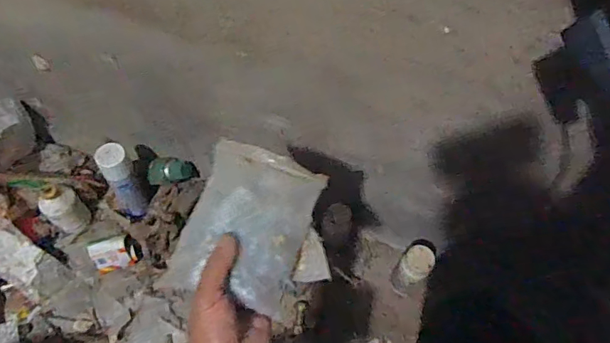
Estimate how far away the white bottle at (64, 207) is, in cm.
94.3
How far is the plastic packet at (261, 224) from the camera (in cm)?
41.7
